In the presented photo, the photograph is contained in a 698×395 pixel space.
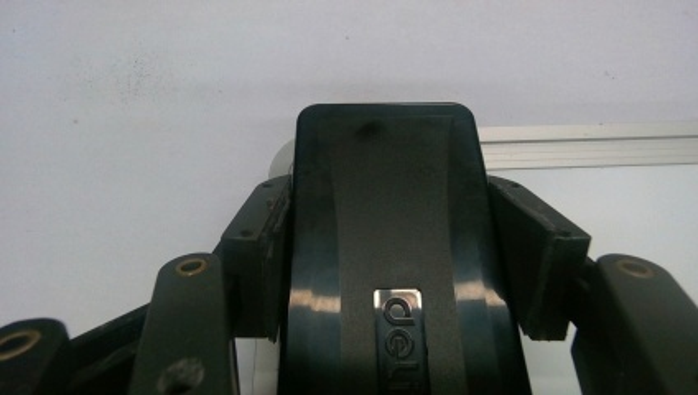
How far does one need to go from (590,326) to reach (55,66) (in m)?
0.221

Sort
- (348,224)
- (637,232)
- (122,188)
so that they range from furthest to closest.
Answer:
(122,188)
(637,232)
(348,224)

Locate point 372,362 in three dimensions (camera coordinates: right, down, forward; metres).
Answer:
(0.005, 0.031, 0.066)

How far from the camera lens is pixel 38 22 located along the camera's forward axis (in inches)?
6.98

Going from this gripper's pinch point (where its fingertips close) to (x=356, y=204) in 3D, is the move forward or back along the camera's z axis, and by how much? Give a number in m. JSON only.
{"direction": "back", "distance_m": 0.031}

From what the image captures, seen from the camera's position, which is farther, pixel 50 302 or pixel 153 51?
pixel 153 51

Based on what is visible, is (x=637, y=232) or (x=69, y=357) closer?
(x=69, y=357)

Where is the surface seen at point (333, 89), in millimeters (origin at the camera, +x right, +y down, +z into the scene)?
(-6, -46, 152)

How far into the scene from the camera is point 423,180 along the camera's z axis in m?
0.085

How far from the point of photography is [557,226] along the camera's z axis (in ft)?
0.221

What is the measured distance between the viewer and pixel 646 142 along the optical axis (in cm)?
12.3

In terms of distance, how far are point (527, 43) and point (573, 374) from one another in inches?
5.38

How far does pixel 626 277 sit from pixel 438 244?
0.033m

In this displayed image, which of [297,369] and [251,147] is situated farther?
[251,147]

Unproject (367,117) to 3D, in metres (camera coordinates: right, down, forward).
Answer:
(0.005, -0.021, 0.094)

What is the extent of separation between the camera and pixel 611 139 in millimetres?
124

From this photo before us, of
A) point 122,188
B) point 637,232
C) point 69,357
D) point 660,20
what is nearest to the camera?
point 69,357

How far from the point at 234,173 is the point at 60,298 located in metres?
0.069

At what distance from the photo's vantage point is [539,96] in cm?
14.7

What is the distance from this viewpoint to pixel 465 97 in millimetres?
148

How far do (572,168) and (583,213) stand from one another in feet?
0.054

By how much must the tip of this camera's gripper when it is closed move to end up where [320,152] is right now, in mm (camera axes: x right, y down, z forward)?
(-17, -18, -23)

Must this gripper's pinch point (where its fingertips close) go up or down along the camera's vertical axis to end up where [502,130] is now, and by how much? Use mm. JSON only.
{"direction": "up", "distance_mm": 30}

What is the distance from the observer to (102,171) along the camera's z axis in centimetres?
13.7

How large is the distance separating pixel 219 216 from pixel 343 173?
0.062 meters

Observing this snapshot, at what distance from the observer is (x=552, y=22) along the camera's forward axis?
0.167 meters

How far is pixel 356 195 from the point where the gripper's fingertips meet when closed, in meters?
0.031
